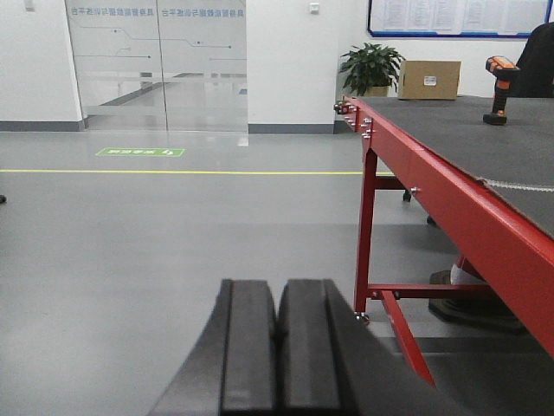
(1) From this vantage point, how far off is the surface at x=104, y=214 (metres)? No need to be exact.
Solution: 2.5 m or so.
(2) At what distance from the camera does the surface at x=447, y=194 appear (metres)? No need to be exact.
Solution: About 0.8 m from the camera.
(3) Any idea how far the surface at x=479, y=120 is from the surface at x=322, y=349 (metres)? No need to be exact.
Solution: About 1.2 m apart.
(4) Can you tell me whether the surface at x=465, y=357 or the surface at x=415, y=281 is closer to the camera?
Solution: I'd say the surface at x=465, y=357.
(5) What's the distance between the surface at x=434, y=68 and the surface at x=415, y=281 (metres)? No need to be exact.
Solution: Roughly 0.9 m in a straight line.
